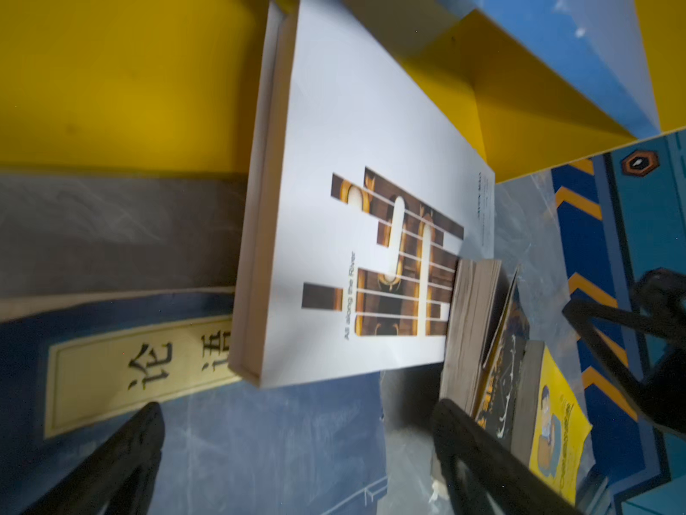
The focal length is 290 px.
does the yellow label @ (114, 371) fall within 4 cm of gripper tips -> nope
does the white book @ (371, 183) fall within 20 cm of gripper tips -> yep
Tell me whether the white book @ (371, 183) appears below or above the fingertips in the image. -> above
